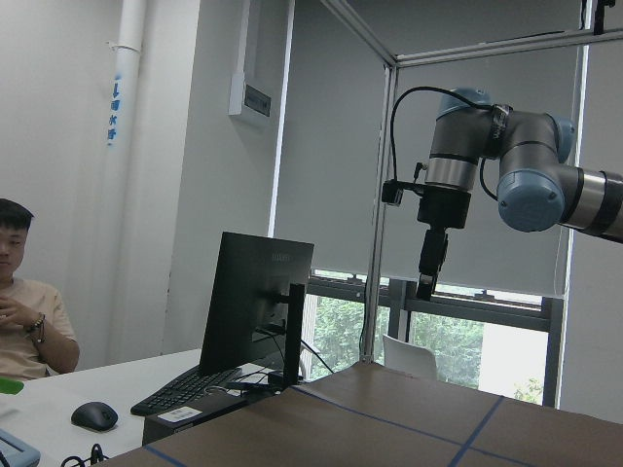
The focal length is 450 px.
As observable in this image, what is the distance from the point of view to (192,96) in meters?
2.344

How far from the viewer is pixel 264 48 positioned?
2.832 m

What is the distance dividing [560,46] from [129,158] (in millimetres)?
2094

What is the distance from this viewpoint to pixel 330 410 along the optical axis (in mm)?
930

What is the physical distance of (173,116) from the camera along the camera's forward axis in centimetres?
235.4

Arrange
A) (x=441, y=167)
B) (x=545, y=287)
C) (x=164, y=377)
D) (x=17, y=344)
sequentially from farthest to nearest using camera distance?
(x=545, y=287) → (x=17, y=344) → (x=164, y=377) → (x=441, y=167)

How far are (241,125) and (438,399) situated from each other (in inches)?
81.11

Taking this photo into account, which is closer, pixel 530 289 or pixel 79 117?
pixel 530 289

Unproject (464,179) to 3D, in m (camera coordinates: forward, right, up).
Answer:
(0.679, 0.230, 0.084)

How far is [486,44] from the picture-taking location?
123.8 centimetres

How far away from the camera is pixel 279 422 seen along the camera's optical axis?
83.7 centimetres

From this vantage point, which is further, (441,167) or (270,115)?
(270,115)

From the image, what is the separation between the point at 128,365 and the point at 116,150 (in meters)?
1.387

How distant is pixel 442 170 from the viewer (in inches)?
26.85

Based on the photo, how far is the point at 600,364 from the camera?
2107 mm

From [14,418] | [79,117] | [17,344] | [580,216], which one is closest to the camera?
[580,216]

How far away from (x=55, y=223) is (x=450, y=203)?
2334mm

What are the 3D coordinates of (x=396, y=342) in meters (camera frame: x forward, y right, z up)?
(2.074, 0.390, -0.494)

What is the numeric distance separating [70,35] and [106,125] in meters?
0.486

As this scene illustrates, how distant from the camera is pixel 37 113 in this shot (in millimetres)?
2296

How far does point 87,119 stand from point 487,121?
7.984 ft

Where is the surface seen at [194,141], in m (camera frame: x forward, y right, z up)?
(2.375, -0.617, 0.494)

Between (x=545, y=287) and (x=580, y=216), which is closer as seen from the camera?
(x=580, y=216)
